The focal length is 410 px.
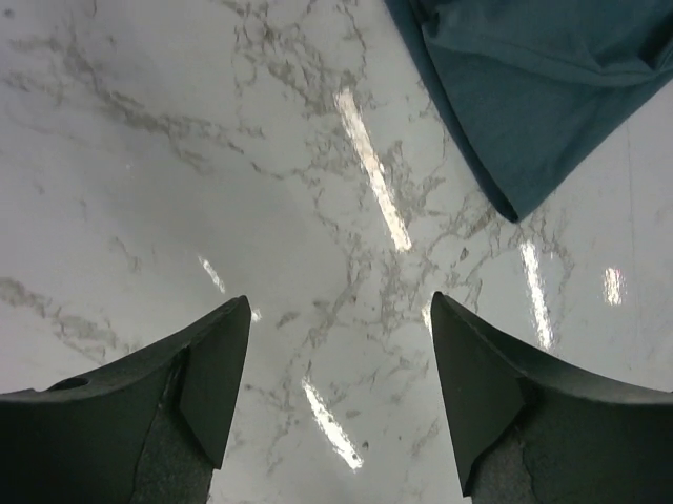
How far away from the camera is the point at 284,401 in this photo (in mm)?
249

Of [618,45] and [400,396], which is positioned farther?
[400,396]

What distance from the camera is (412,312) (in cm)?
25.5

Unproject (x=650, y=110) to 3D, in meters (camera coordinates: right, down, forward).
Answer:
(0.193, -0.089, 0.255)

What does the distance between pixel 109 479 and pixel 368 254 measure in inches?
6.85

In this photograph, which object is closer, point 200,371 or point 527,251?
point 200,371

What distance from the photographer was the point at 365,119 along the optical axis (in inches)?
7.79

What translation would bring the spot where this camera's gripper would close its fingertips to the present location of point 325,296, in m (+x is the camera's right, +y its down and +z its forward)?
(-0.008, 0.005, 0.080)

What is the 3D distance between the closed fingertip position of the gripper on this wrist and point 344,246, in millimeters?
75

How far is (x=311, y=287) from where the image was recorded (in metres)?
0.224

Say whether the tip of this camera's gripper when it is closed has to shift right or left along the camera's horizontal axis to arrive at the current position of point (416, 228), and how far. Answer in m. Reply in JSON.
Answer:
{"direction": "right", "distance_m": 0.043}

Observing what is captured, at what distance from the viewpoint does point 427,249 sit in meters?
0.240

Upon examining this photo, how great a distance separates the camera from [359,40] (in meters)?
0.183

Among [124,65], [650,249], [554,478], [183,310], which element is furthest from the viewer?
[650,249]

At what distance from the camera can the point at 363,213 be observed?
0.217 meters

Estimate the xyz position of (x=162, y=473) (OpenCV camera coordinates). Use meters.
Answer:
(-0.035, 0.043, 0.080)

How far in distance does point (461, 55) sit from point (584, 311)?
22.2cm

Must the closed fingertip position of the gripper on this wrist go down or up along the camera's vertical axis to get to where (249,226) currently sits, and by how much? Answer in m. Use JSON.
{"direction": "up", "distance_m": 0.032}

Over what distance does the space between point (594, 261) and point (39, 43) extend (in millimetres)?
335

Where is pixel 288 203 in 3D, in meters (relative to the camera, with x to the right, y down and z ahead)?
(-0.026, -0.025, 0.202)

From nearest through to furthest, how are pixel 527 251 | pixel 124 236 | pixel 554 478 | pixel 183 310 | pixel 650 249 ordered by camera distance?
pixel 554 478, pixel 124 236, pixel 183 310, pixel 527 251, pixel 650 249

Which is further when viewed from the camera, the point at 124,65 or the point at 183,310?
the point at 183,310

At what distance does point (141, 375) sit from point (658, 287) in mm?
389

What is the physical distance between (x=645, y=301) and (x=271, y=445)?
312 millimetres

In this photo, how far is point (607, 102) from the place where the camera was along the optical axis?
0.758 feet

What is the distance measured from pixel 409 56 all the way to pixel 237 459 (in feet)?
0.820

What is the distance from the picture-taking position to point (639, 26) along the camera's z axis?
0.686ft
